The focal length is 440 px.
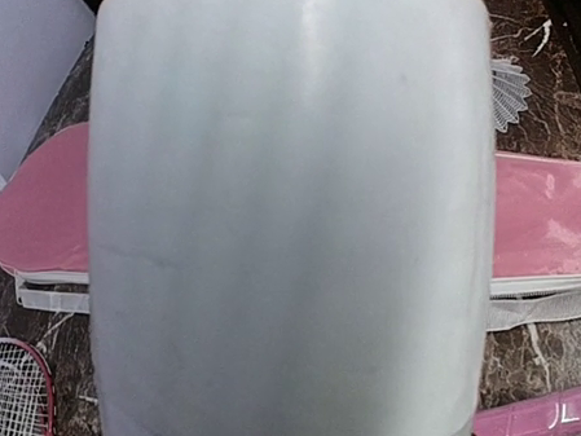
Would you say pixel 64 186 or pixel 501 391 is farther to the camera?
pixel 64 186

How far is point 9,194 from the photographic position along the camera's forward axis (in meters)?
0.51

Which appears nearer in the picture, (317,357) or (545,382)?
(317,357)

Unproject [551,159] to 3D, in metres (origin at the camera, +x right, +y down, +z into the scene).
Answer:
(0.178, -0.037, 0.265)

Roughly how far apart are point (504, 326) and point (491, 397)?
1.69 inches

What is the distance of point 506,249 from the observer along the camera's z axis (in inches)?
9.85

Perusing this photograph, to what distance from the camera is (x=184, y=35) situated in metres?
0.05

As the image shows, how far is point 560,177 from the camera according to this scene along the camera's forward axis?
0.26 m

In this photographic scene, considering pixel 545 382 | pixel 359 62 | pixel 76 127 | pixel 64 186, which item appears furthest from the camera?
pixel 76 127

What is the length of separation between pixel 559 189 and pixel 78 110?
602 mm

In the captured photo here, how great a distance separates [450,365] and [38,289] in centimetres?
45.6

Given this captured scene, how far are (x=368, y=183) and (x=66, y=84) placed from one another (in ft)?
2.44

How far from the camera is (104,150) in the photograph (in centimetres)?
6.1

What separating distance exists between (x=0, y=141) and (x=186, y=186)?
698 mm

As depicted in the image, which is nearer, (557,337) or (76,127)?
(557,337)

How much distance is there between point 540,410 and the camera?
19.4 centimetres

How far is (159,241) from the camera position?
0.06m

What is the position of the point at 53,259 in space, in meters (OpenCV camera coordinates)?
(-0.237, 0.044, 0.401)

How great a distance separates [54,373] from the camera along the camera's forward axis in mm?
355

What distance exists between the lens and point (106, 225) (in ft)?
0.20

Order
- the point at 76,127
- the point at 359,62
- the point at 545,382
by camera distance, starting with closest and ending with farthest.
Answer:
the point at 359,62, the point at 545,382, the point at 76,127

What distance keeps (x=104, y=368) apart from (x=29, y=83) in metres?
0.75

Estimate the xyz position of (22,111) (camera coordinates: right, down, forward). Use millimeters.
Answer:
(-441, -171, 624)
